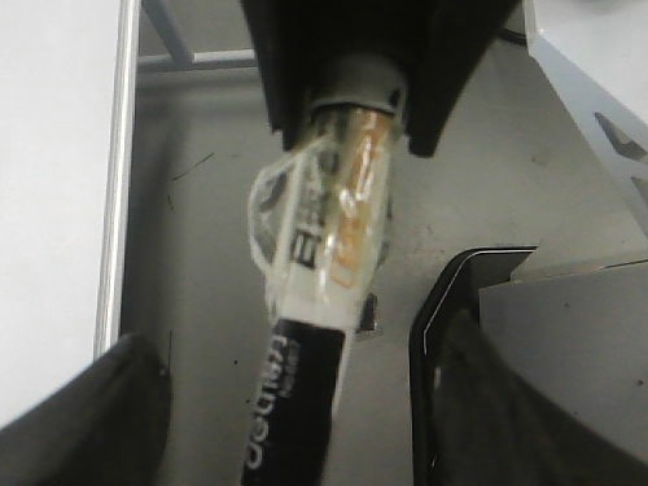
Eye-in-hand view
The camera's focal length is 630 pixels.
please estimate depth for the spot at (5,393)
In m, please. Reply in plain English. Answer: The estimated depth of the spot at (5,393) from the camera is 0.366 metres.
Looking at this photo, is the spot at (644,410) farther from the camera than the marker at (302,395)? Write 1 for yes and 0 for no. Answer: 1
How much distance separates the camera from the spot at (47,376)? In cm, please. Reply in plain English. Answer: The z-distance from the camera to the spot at (47,376) is 39.0 centimetres.
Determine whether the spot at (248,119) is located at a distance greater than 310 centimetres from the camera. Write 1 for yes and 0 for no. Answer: 0
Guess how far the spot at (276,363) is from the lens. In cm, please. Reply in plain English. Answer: The camera sees the spot at (276,363) at a depth of 10.7 centimetres.
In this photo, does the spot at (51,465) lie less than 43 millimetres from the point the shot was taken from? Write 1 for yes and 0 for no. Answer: 0
